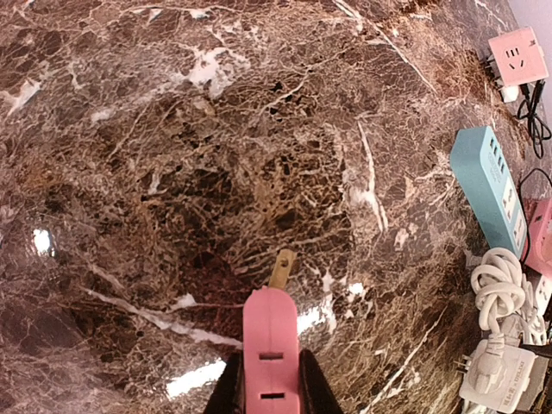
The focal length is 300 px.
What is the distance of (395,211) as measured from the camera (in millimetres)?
186

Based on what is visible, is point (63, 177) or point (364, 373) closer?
point (63, 177)

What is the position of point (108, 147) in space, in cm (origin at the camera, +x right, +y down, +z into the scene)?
(-7.0, -2.6, 11.5)

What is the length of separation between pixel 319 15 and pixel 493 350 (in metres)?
0.273

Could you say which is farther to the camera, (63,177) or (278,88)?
(278,88)

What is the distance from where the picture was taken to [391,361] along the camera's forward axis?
191mm

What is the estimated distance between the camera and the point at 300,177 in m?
0.155

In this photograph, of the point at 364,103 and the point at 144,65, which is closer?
the point at 144,65

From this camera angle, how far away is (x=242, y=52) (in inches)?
5.53

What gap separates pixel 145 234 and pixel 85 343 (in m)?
0.061

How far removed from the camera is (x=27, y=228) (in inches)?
3.90

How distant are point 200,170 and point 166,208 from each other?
0.91 inches

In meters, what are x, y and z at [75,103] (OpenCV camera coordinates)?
(-0.086, -0.047, 0.107)

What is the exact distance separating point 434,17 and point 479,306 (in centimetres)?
27.5

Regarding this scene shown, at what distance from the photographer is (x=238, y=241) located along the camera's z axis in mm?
141

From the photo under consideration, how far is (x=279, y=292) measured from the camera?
88mm

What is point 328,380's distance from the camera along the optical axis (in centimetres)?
16.6

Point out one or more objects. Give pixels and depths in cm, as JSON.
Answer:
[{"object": "pink plug", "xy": [271, 345], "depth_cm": 8.1}]
